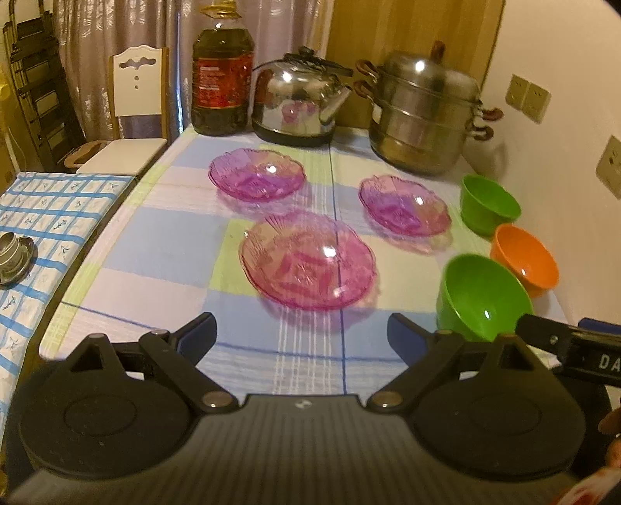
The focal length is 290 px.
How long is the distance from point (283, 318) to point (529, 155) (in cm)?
70.2

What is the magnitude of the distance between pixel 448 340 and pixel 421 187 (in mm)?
542

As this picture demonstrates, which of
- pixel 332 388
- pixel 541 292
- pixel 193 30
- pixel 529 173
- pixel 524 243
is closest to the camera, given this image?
pixel 332 388

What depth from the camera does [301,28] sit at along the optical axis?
4.319 feet

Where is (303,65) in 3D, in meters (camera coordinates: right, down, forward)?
(0.004, -0.453, 0.632)

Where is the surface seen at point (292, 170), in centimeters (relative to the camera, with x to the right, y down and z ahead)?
(-1.9, -15.1, 57.5)

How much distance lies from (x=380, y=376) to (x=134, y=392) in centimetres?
31.2

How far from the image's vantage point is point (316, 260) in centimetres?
44.1

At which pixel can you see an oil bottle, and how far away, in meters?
(222, 74), 0.589 meters

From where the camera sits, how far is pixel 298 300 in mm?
383

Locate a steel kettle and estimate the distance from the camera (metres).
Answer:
(299, 97), 0.638 metres

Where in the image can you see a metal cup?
(14,253)

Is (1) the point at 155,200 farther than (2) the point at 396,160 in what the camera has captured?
No

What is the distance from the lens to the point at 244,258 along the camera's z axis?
37.2 cm

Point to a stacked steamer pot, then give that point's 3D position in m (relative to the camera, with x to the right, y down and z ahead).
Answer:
[420,116], at (0.274, -0.296, 0.579)

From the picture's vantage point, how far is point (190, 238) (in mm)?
436

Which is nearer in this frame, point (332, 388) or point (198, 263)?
point (332, 388)

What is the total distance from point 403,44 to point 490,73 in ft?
1.017

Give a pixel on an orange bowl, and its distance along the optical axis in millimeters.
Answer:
(523, 258), 437 millimeters

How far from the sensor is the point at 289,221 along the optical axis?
1.490 feet

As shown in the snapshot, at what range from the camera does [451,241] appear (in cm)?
51.1

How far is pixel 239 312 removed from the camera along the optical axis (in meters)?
0.357
